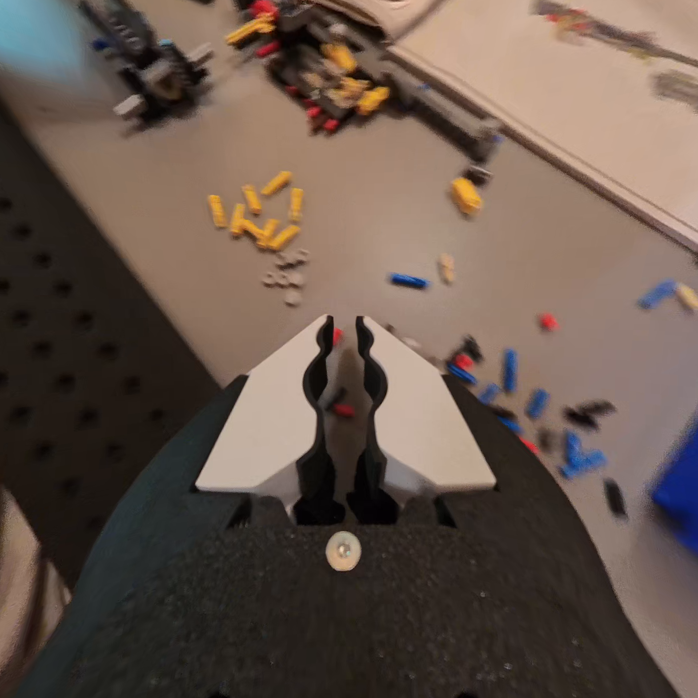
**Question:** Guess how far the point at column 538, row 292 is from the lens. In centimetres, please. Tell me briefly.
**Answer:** 17.9 cm.

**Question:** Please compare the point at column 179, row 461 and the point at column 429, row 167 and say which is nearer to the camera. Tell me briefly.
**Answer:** Should be the point at column 179, row 461.

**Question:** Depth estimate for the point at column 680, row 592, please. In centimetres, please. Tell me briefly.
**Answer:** About 14.7 cm from the camera.

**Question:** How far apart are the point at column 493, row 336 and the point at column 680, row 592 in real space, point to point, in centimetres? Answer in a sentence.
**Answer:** The distance is about 15.5 cm.

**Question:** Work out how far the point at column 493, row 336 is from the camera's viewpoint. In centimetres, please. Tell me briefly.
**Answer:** Around 17.3 cm.

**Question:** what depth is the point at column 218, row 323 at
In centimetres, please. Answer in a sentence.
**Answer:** I'd estimate 17.2 cm.

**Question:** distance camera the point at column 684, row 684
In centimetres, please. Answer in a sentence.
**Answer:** Its depth is about 13.9 cm.

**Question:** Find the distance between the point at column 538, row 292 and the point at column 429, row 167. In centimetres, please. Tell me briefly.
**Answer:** Around 10.8 cm, point to point.

